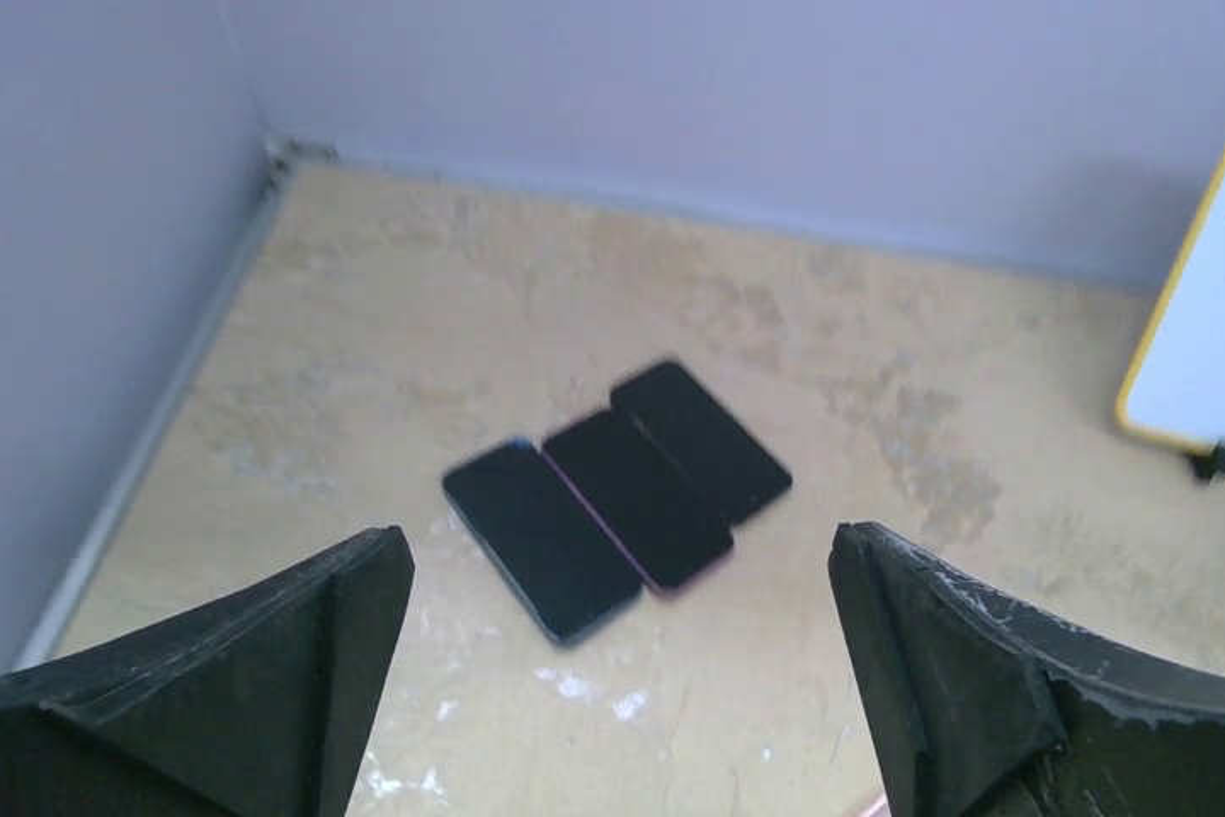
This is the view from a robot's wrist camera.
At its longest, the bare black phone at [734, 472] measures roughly 5.6 inches.
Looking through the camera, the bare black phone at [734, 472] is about 21.2 inches away.
